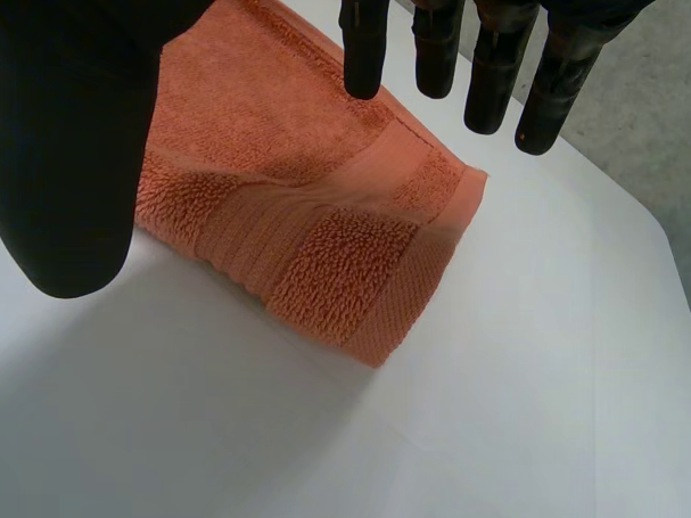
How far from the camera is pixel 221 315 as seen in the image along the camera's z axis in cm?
15.1

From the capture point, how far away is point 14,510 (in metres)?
0.10

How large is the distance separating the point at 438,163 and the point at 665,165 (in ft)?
1.46

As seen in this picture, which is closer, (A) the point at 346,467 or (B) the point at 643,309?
(A) the point at 346,467

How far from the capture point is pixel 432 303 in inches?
8.38

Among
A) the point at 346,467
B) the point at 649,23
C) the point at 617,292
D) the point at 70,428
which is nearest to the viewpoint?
the point at 70,428

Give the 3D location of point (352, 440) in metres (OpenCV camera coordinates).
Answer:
(0.002, 0.061, 0.151)

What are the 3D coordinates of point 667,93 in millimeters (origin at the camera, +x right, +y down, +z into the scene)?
(380, -195, 520)

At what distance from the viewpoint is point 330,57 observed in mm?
280

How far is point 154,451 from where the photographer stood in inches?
4.73

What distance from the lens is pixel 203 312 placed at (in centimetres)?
14.8

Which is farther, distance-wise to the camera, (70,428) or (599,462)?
(599,462)

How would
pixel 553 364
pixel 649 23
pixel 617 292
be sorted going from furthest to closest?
1. pixel 649 23
2. pixel 617 292
3. pixel 553 364

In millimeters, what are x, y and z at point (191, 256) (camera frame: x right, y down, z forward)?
(-52, -1, 153)

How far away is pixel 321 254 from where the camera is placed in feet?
0.49

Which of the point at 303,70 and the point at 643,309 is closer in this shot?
the point at 303,70

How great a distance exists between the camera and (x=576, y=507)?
0.609ft

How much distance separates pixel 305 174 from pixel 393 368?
0.10m

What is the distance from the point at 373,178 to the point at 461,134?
0.17m

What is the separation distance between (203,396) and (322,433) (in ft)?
0.13

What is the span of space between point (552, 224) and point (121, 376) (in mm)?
328

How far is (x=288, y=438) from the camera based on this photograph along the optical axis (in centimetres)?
14.1

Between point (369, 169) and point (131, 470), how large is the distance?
0.18 m
